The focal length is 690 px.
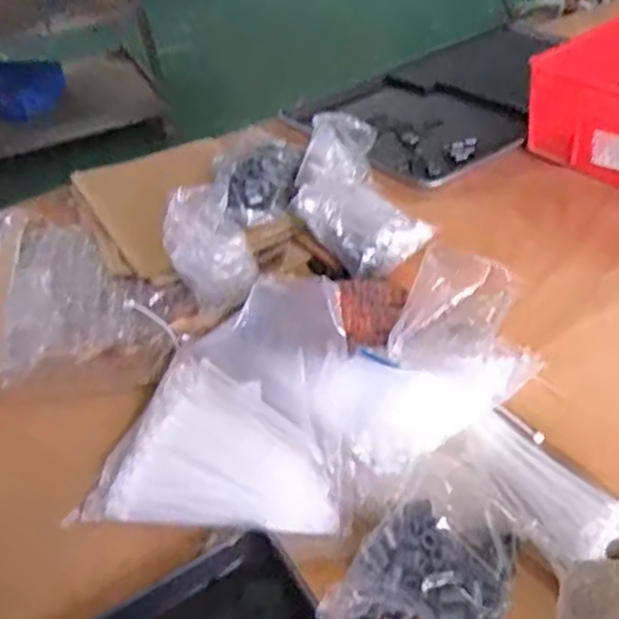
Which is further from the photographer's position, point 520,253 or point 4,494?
point 520,253

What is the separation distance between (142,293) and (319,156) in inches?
11.96

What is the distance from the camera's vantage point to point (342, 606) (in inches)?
20.51

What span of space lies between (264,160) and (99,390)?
392 millimetres

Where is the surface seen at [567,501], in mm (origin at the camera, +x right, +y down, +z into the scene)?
(223, 165, 584)

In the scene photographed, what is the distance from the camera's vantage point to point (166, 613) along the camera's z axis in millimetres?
568

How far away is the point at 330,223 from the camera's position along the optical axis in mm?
857

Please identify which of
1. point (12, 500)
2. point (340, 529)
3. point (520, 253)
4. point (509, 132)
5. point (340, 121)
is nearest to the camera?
point (340, 529)

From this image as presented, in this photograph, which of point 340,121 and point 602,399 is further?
point 340,121

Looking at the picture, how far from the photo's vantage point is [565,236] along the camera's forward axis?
860 millimetres

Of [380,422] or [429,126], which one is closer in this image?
[380,422]

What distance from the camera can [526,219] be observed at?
34.94 inches

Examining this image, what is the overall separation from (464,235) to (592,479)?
1.209 ft

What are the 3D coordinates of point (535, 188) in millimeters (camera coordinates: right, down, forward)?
(316, -168, 936)

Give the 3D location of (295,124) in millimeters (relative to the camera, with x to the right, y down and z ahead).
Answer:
(-23, -332, 1239)

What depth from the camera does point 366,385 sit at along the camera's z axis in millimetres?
663

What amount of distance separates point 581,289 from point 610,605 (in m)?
0.47

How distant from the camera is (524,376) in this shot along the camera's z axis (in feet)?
2.21

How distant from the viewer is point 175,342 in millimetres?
792

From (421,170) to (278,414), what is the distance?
494 mm

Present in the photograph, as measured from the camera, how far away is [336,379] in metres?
0.67

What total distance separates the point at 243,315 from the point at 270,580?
0.888 ft

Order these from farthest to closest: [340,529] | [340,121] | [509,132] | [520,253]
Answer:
1. [509,132]
2. [340,121]
3. [520,253]
4. [340,529]
